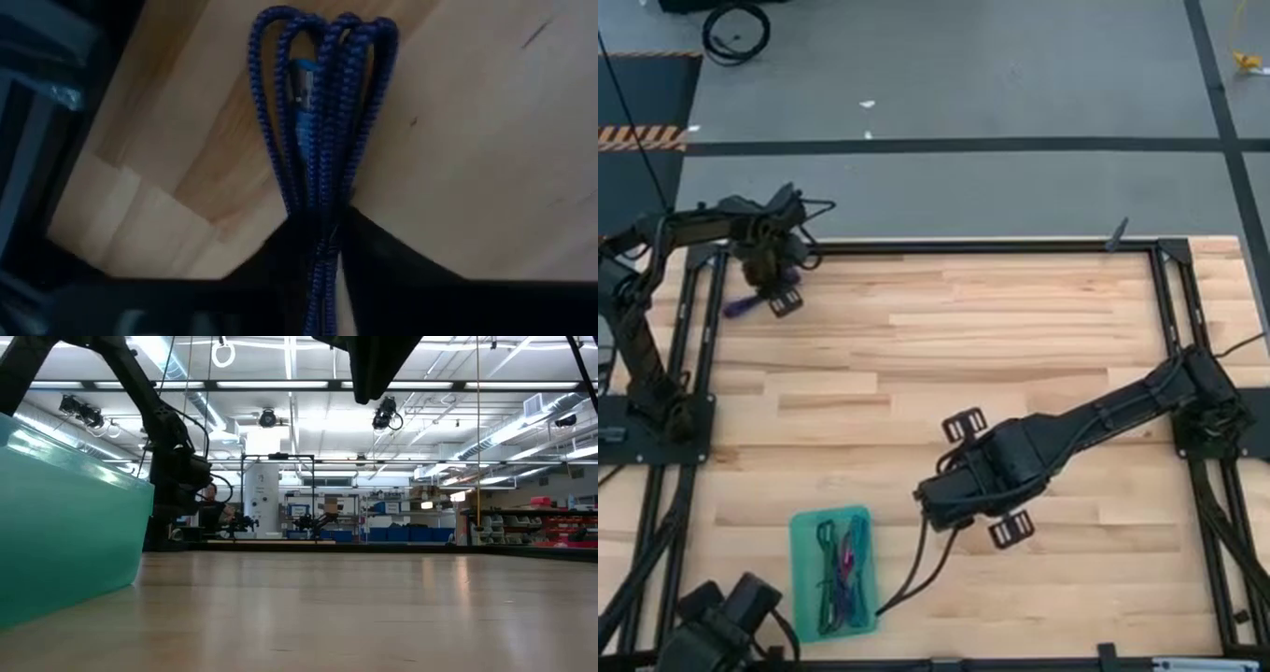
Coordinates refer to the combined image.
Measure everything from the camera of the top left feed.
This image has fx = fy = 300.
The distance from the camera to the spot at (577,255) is 4.0 inches.
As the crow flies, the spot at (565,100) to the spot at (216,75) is 3.8 inches.
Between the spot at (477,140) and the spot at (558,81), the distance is 0.9 inches.
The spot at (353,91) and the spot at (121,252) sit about 4.3 inches from each other.
